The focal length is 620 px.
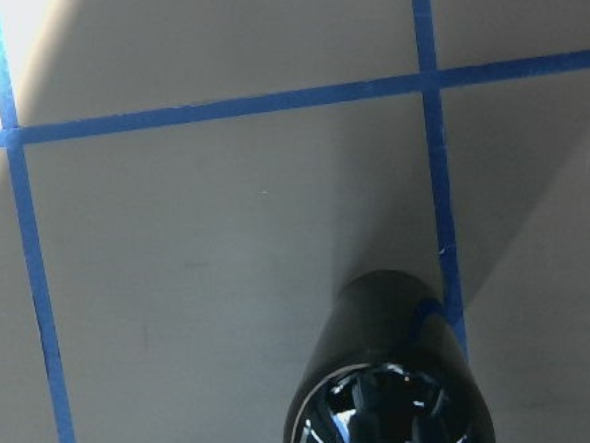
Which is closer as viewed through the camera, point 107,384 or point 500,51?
point 500,51

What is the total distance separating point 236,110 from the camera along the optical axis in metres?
0.352

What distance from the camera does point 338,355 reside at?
20.8 cm

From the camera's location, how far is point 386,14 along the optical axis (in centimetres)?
33.4

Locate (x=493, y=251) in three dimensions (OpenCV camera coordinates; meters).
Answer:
(0.110, 0.017, 0.340)

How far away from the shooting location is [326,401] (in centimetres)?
19.9

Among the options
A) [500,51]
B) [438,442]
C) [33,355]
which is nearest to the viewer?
[438,442]

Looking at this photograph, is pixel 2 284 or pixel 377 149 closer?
pixel 377 149

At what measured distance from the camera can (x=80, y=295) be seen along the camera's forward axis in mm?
378

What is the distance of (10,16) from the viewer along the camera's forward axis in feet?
1.196

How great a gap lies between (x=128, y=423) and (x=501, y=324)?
228 millimetres

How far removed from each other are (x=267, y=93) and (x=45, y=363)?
208 mm

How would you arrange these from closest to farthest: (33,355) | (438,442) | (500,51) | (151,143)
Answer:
(438,442) → (500,51) → (151,143) → (33,355)

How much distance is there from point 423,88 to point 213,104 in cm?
11.6

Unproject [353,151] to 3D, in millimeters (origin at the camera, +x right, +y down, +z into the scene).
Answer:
(32, -39, 345)

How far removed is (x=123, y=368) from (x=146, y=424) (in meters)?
0.037

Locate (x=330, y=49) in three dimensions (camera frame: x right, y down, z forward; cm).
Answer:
(1.9, -9.4, 34.1)

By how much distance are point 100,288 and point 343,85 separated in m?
0.183

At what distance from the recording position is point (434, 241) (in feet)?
1.130

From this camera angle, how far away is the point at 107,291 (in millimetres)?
375

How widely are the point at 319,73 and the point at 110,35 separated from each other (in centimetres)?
11.8

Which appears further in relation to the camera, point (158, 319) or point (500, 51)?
point (158, 319)

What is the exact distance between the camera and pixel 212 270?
364 millimetres
